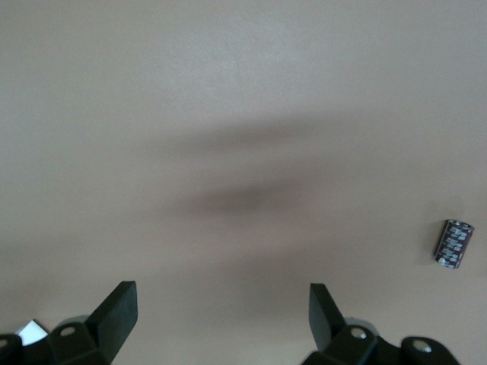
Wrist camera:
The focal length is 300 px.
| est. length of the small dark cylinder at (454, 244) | 6.6 cm |
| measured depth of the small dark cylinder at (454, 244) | 39.2 cm |
